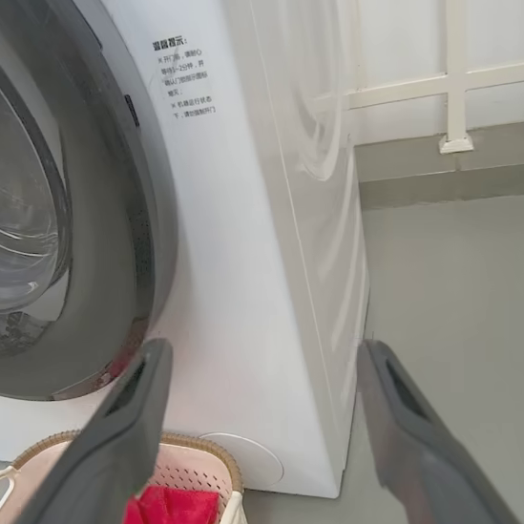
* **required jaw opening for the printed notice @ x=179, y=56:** 3.1 cm
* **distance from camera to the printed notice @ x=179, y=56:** 28.3 cm
